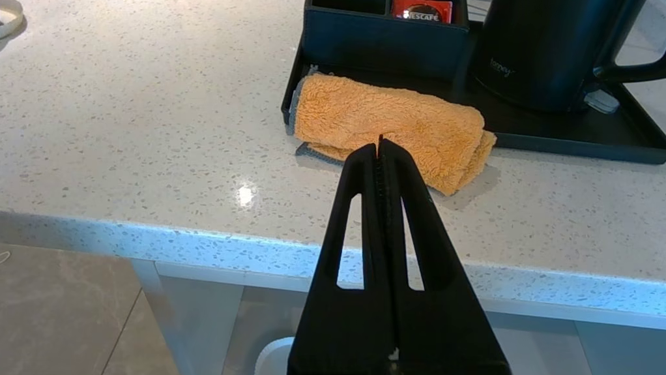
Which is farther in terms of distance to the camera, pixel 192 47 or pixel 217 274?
pixel 192 47

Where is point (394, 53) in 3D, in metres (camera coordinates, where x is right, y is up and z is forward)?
(0.061, 0.135, 0.418)

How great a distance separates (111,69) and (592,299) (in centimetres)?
45.5

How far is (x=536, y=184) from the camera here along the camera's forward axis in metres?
0.344

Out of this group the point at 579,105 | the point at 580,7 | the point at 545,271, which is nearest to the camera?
the point at 545,271

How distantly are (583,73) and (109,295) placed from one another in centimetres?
118.0

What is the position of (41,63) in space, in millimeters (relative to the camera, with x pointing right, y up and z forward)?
(-276, 117, 399)

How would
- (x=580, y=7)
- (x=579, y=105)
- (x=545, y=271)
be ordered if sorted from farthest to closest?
1. (x=579, y=105)
2. (x=580, y=7)
3. (x=545, y=271)

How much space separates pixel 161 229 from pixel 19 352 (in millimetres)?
1040

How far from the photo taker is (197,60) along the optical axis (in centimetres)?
42.3

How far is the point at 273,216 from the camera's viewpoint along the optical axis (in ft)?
0.966

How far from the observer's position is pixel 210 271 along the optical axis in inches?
12.09

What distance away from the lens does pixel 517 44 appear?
384 millimetres

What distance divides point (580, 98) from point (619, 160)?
7.0cm

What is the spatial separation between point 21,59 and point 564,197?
0.503 meters

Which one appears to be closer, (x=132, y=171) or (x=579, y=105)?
(x=132, y=171)

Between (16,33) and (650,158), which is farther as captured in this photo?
(16,33)

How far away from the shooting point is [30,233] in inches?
11.53

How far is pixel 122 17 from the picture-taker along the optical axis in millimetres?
471

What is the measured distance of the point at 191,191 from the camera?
0.306 meters

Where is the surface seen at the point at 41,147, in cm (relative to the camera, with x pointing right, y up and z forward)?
(-22.3, 3.1, 32.5)

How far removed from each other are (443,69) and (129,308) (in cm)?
103.8

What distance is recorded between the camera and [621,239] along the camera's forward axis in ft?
1.019
